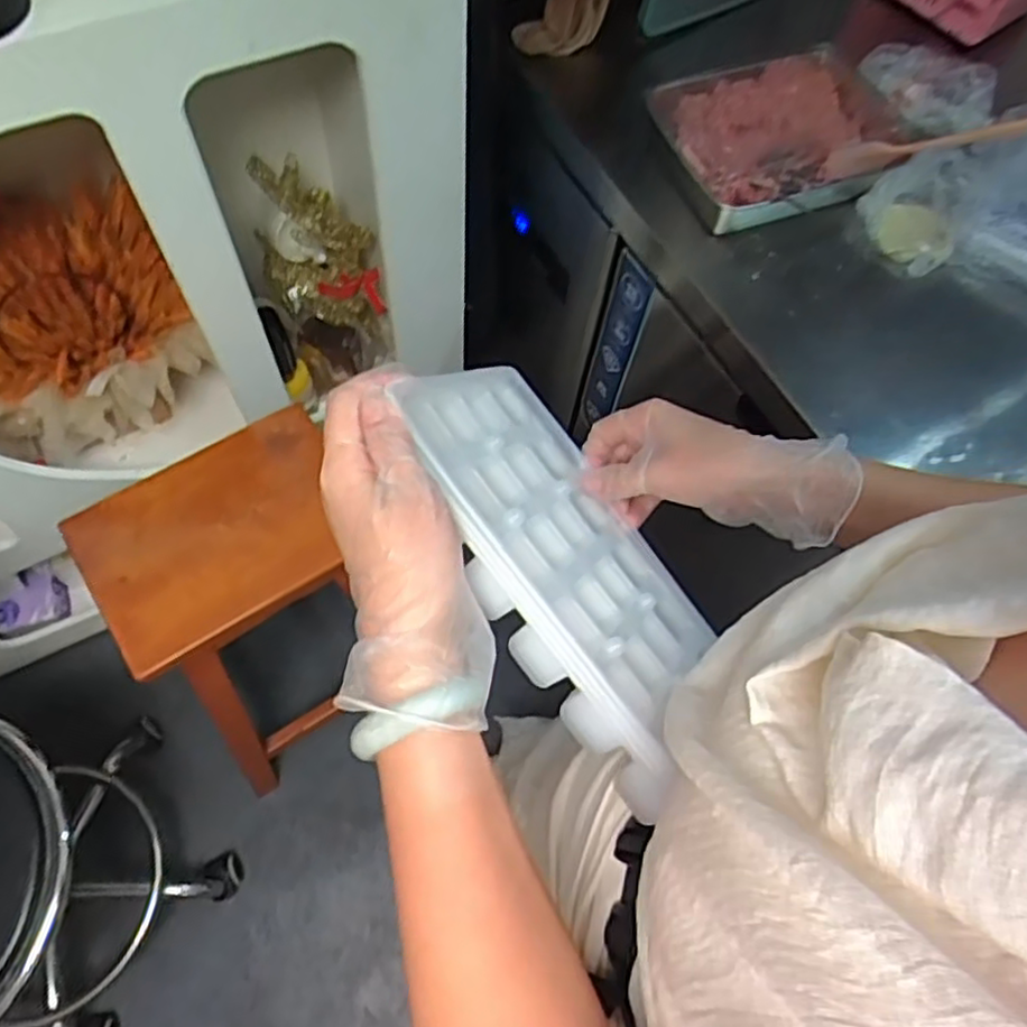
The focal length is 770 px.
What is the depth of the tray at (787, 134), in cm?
85.9
